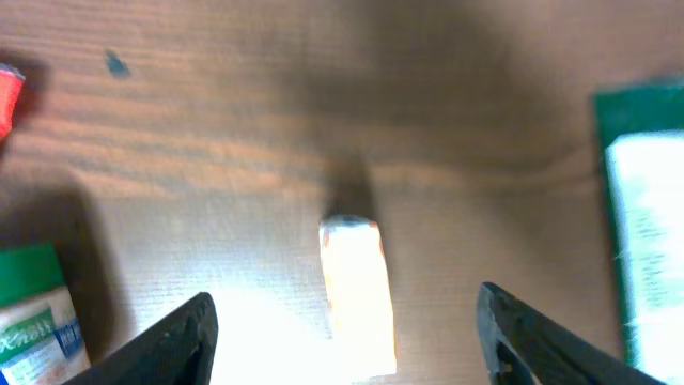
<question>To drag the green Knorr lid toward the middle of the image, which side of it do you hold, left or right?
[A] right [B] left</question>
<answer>[A]</answer>
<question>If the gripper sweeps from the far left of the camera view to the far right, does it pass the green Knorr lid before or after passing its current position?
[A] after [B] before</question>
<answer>[B]</answer>
